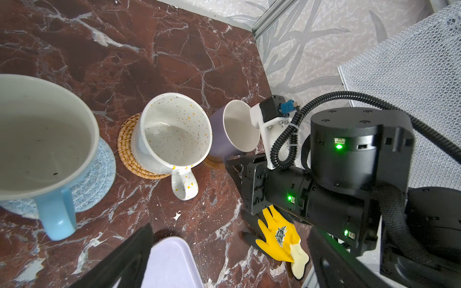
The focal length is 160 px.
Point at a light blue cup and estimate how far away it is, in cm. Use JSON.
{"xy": [37, 139], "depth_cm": 18.8}
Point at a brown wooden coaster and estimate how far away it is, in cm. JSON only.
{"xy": [212, 163], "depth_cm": 32.2}
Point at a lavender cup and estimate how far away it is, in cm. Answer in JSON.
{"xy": [224, 134], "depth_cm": 25.4}
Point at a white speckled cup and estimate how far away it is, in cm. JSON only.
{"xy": [174, 134], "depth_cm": 28.1}
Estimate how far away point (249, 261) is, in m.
0.339
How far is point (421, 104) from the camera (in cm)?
35.7
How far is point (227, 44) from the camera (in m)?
0.448
